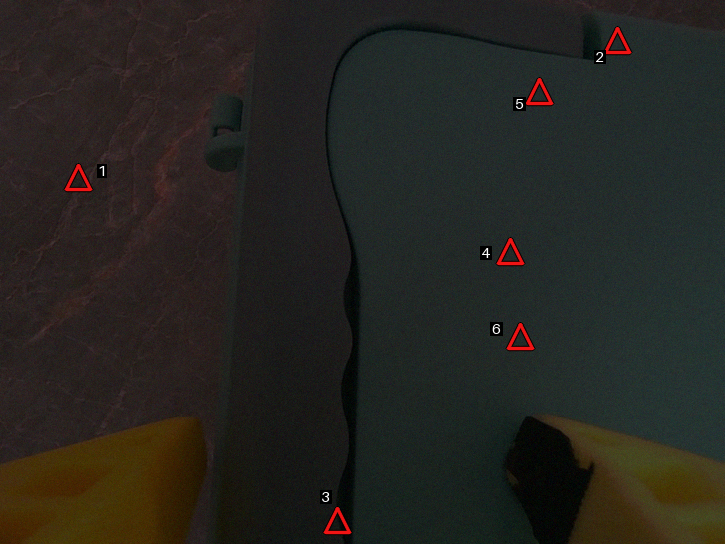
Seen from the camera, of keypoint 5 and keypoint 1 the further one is keypoint 1.
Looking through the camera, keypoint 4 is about 9.4cm away.
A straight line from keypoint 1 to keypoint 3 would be 22.5cm long.
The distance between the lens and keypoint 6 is 9.2cm.
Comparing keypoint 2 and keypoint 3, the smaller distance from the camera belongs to keypoint 3.
